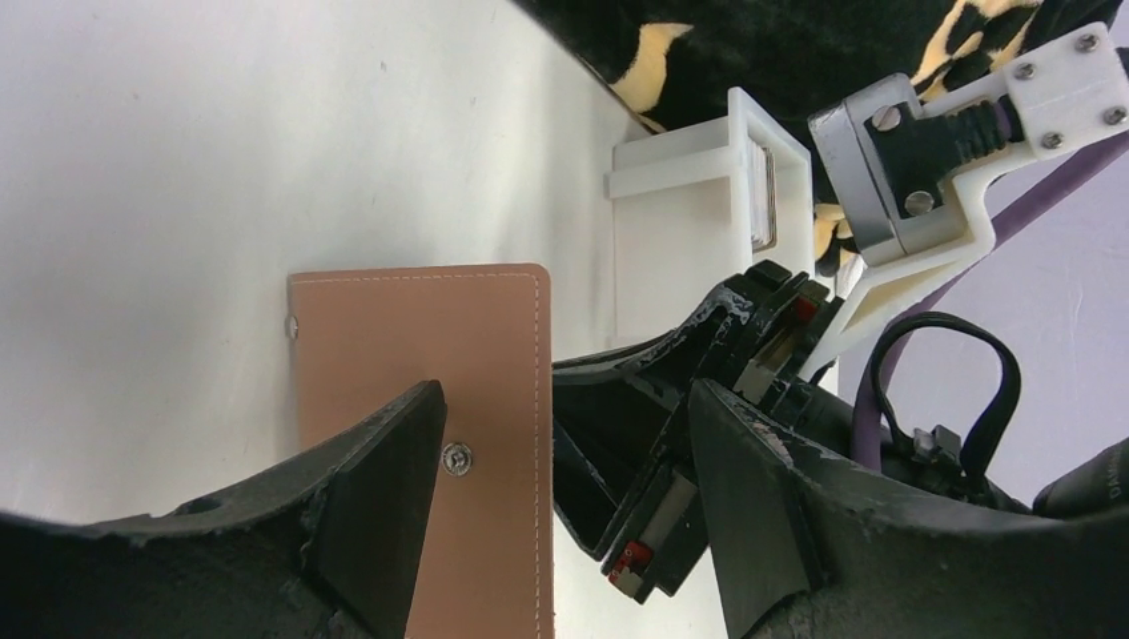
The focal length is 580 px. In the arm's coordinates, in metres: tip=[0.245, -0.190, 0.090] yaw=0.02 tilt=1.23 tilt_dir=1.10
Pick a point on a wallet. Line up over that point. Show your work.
Wallet: pixel (401, 326)
Going straight down, the gripper lands at: (552, 393)
Error right in the image ≈ -0.024 m
Error up in the image ≈ 0.017 m
Image right, in the arm's axes = (cos(yaw), sin(yaw)) = (cos(0.02), sin(0.02)) = (1.000, 0.020)
Image up, in the arm's axes = (-sin(yaw), cos(yaw)) = (-0.020, 1.000)
Move = error right × image right + error up × image up = -0.024 × (1.000, 0.020) + 0.017 × (-0.020, 1.000) = (-0.024, 0.017) m
Goal = tip + move = (0.245, -0.190) + (-0.024, 0.017) = (0.221, -0.173) m
Distance to move = √((-0.024)² + 0.017²) = 0.029 m
Lined up already (within 0.02 m)? 0.029 ≥ 0.02, so no
